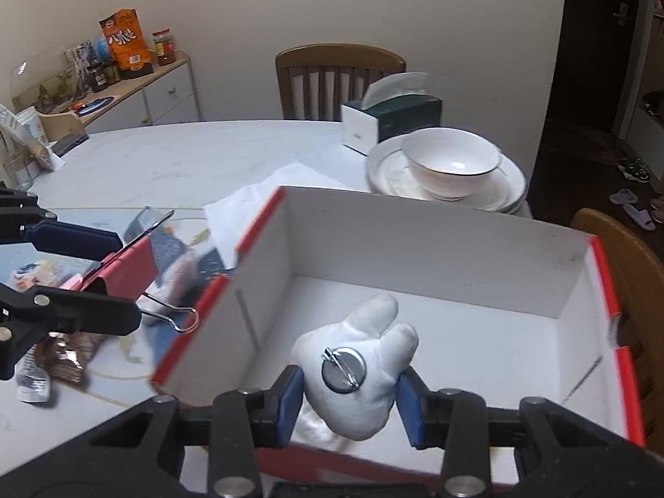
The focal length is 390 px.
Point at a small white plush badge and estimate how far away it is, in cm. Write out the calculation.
Location: (378, 349)
Endpoints: (309, 401), (418, 341)
Size in the image = sqrt((418 - 309)**2 + (401 - 341)**2) = 124 px
Physical size ~ 4.6 cm
Distance = focal length * physical size / size in the image = 390 * 4.6 / 124 = 14.5 cm
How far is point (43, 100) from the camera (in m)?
0.807
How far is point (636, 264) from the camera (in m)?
0.391
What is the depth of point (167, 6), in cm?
104.2
